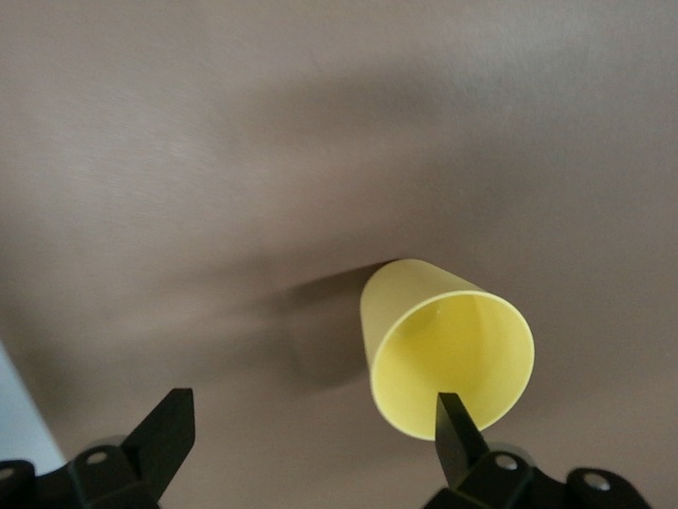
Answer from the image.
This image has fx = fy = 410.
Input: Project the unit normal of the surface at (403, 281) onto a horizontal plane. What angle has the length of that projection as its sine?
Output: 83°.
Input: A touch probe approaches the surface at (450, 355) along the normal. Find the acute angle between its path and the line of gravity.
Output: 75°.
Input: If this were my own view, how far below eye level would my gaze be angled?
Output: 72°.
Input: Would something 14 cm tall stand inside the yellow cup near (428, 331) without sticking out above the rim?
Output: Nope.
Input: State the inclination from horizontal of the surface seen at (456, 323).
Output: 75°.
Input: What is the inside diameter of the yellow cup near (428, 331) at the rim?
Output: 7 cm.
